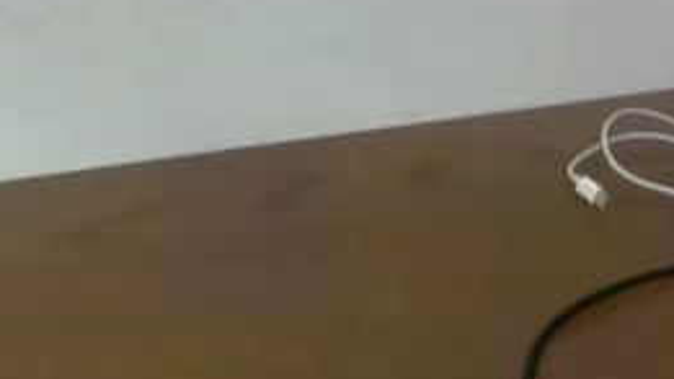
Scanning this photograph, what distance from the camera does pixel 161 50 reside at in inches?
23.00

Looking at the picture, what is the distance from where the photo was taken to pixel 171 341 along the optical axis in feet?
1.353

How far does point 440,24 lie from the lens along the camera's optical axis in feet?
1.975

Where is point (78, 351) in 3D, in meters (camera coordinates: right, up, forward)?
(-0.130, -0.082, 0.407)

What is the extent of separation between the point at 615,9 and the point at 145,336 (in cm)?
38.6

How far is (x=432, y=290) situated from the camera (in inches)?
17.28

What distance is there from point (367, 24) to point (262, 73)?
7.7 cm

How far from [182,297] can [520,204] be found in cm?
20.1

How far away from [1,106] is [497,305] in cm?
37.6

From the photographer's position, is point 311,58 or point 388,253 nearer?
point 388,253

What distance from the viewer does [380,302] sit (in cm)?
43.2

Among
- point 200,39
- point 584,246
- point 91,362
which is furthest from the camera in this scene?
point 200,39

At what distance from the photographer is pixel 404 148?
0.591m

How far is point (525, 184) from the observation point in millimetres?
530

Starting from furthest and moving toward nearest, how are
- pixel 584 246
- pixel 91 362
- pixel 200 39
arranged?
1. pixel 200 39
2. pixel 584 246
3. pixel 91 362

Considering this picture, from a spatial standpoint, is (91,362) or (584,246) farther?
(584,246)

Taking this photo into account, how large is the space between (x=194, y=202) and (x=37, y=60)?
0.514 ft

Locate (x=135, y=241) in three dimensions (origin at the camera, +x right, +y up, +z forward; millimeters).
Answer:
(-124, -31, 508)

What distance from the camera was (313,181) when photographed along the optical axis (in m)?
0.559

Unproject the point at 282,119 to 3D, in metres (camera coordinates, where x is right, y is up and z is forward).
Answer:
(-0.041, 0.049, 0.616)

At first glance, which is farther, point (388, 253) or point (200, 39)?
point (200, 39)

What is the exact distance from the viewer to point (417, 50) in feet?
1.994

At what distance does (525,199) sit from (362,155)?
4.74 inches
